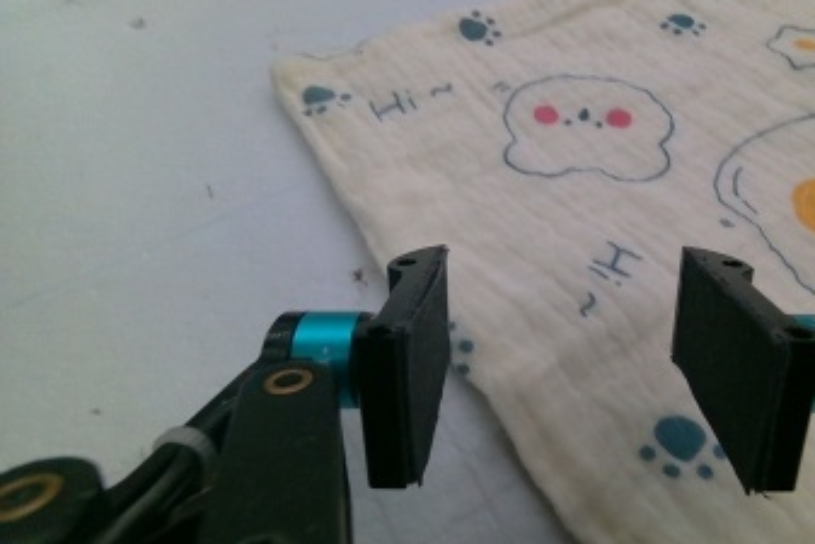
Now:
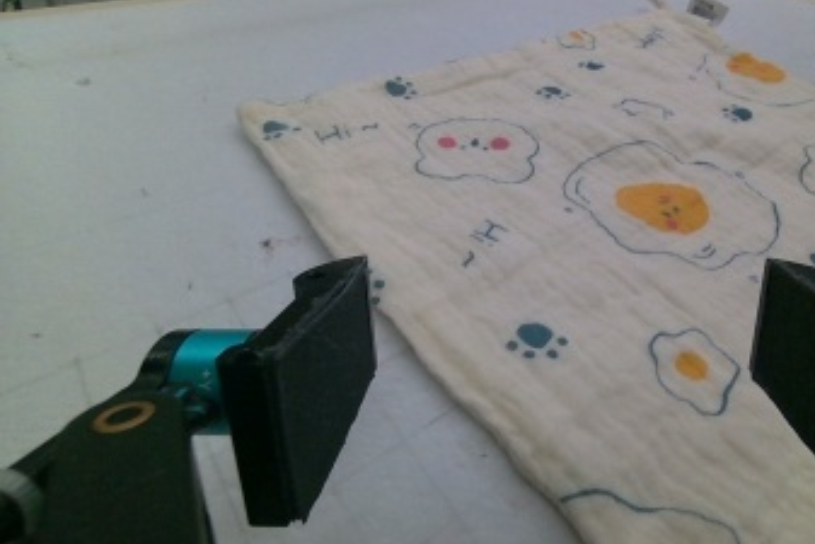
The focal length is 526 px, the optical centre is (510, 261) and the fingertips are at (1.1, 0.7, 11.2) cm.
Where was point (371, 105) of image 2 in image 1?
[441, 56]
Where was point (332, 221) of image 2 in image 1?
[395, 243]
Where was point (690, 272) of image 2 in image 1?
out of view
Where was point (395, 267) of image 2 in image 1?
[485, 316]
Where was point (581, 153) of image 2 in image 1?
[734, 129]
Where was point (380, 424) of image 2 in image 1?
out of view
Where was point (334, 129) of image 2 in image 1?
[395, 98]
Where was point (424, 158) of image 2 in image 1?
[515, 141]
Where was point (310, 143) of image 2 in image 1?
[363, 119]
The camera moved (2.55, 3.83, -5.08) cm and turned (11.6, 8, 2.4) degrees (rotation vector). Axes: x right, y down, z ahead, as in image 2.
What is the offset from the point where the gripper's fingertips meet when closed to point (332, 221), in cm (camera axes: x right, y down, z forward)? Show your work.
In image 1: (395, 243)
Lens distortion: small
With the camera's turn undone = (395, 243) rotated by (-11.6, -8, -2.4) degrees = (314, 359)
Shift in y = 359 - 221 = 138 px
Pixels from centre = 359 - 261 = 98 px
Depth = (focal length · move down - pixels from centre · move ahead) / shift = (526 · 3.83 - 98 · (-5.08)) / 138 = (2014.58 - (-497.84)) / 138 = 2512.42 / 138 = 18.2 cm
Right of the camera = (x - centre x) · depth / focal length = (332 - 510) · 18.2 / 526 = -6.2 cm
Down from the camera = (y - centre y) · depth / focal length = (221 - 261) · 18.2 / 526 = -1.4 cm
From the fingertips = (right, down, depth) - fingertips = (-6.2, -1.4, 18.2) - (1.1, 0.7, 11.2) = (-7.3, -2.1, 7.0) cm
Is that point where the fingertips would close? no
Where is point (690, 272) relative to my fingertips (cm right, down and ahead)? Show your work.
In image 1: out of view, so can't triangulate
Estimated depth ≈ 19.3 cm
Right of the camera = (x - centre x) · depth / focal length = (690 - 510) · 19.3 / 526 = 6.6 cm
Down from the camera = (y - centre y) · depth / focal length = (272 - 261) · 19.3 / 526 = 0.4 cm
From the fingertips = (right, down, depth) - fingertips = (6.6, 0.4, 19.3) - (1.1, 0.7, 11.2) = (5.5, -0.3, 8.1) cm
Is that point where the fingertips would close? no
